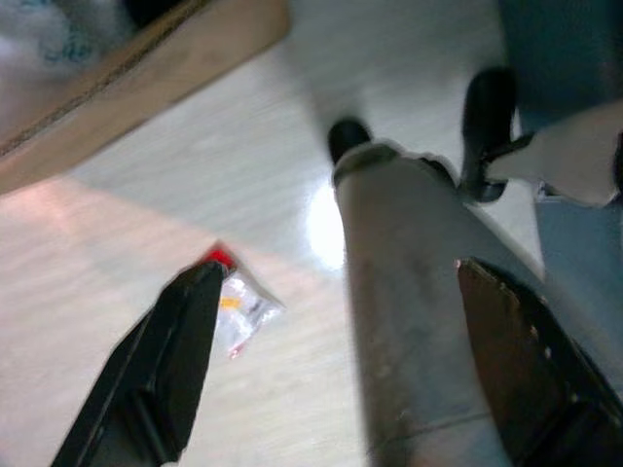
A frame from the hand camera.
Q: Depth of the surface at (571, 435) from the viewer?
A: around 68 mm
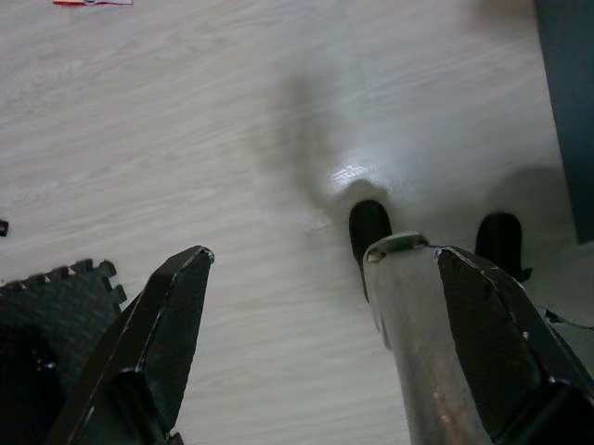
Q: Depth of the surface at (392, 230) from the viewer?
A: around 620 mm
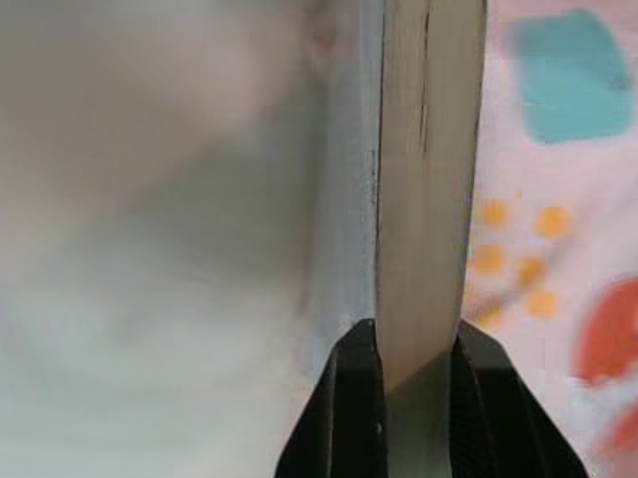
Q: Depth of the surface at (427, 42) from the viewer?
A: around 86 mm
